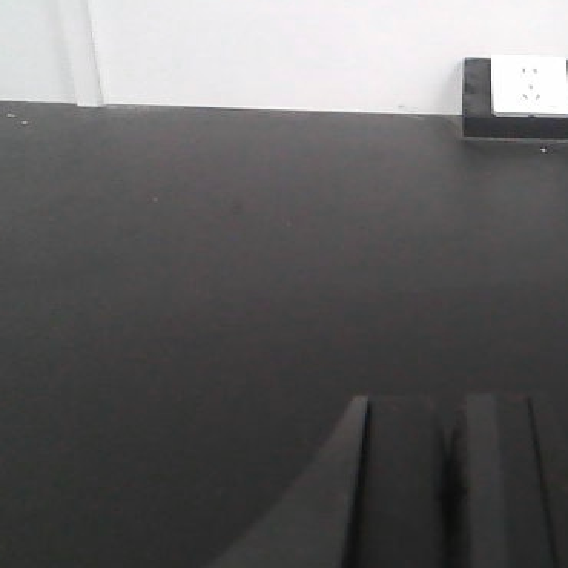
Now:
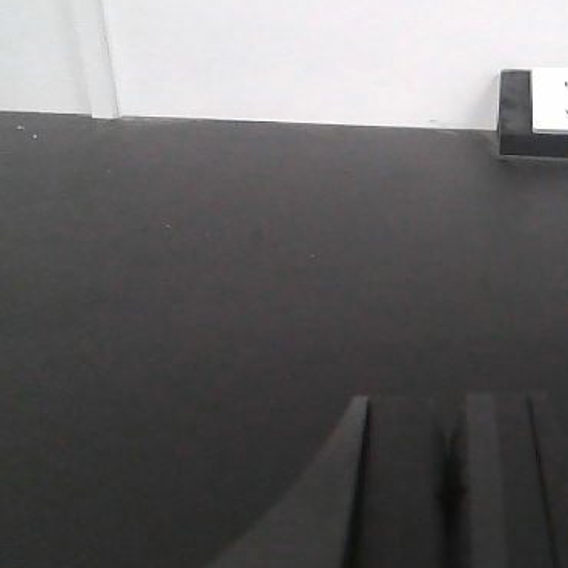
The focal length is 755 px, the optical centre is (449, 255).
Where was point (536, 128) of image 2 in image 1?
[496, 111]
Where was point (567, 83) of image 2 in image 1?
[524, 70]
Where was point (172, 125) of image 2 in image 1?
[154, 112]
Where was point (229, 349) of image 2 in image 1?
[217, 301]
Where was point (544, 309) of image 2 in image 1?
[499, 266]
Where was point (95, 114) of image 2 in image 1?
[81, 102]
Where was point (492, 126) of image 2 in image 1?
[455, 111]
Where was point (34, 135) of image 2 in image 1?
[23, 123]
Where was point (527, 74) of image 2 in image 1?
[487, 61]
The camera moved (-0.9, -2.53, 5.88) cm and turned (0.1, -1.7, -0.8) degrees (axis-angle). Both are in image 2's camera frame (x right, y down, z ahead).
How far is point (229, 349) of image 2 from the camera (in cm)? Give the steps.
In image 1: (217, 301)
Lens distortion: small
Corrected for the turn = (217, 301) rotated by (-0.1, 1.7, 0.8) degrees = (241, 299)
Shift in y = 299 - 349 = -50 px
Pixels from centre = 299 - 255 = 44 px
Depth = (focal length * move down - pixels from centre * move ahead) / shift = (755 * (-2.53) - 44 * 5.88) / (-50) = (-1910.15 - 258.72) / (-50) = -2168.87 / (-50) = 43.4 cm
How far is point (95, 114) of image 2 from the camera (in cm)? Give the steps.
In image 1: (81, 102)
Lens distortion: small
Corrected for the turn = (81, 102) rotated by (-0.1, 1.7, 0.8) degrees = (111, 101)
Shift in x = 111 - 95 = 16 px
Pixels from centre = 111 - 449 = -338 px
Depth = (focal length * move right - pixels from centre * move ahead) / shift = (755 * (-0.9) - (-338) * 5.88) / 16 = (-679.5 - (-1987.44)) / 16 = 1307.94 / 16 = 81.7 cm
